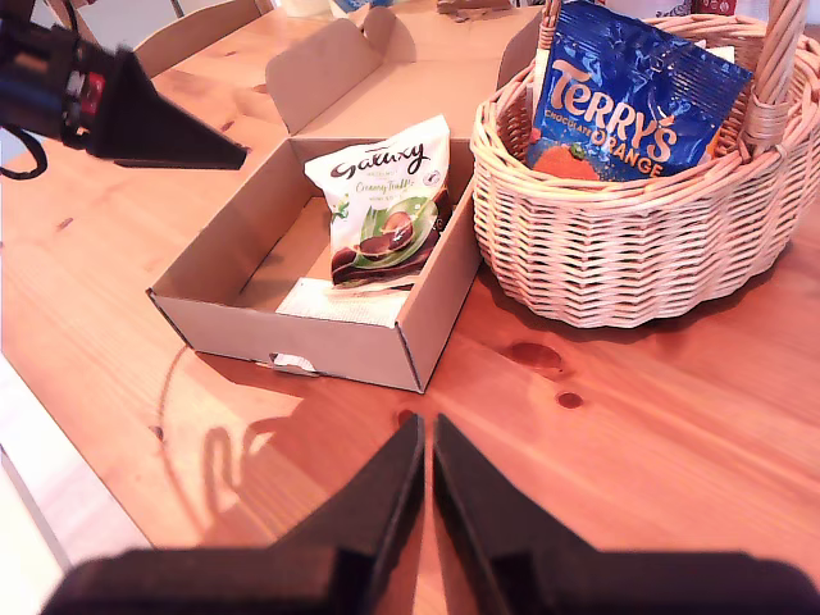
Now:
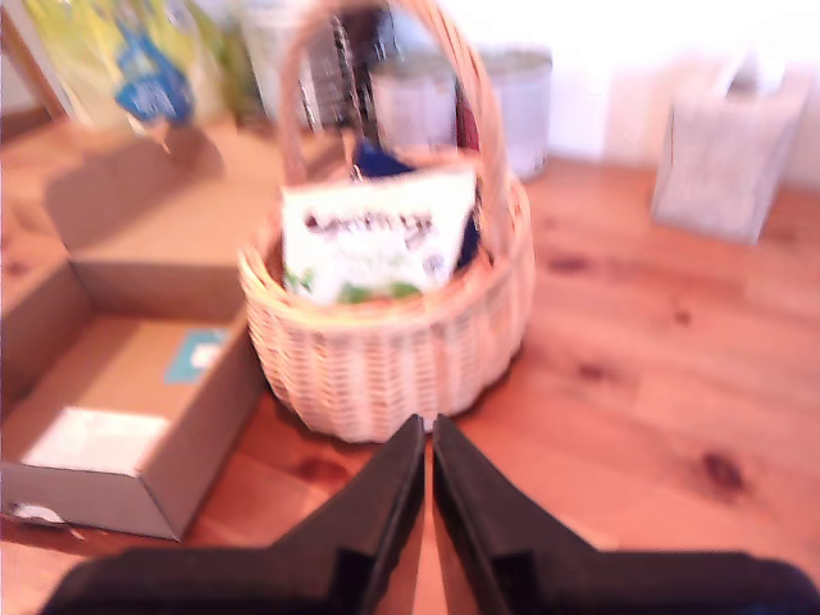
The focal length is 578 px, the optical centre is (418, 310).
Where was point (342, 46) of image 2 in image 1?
out of view
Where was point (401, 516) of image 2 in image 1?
on the gripper
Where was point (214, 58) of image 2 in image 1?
out of view
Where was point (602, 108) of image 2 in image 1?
out of view
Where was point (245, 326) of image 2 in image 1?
[465, 204]
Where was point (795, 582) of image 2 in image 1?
on the gripper
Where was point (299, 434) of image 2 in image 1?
[510, 318]
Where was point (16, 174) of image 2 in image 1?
[231, 63]
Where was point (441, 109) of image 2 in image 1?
out of view
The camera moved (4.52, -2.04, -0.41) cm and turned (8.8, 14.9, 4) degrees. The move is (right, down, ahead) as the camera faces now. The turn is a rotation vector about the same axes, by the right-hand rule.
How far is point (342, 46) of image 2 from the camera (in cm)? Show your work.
Match in image 1: out of view, so can't triangulate
Depth by eye ≈ 68.0 cm
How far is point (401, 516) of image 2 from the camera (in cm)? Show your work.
Match in image 1: it moves with the camera, so can't triangulate
Depth by eye ≈ 9.1 cm
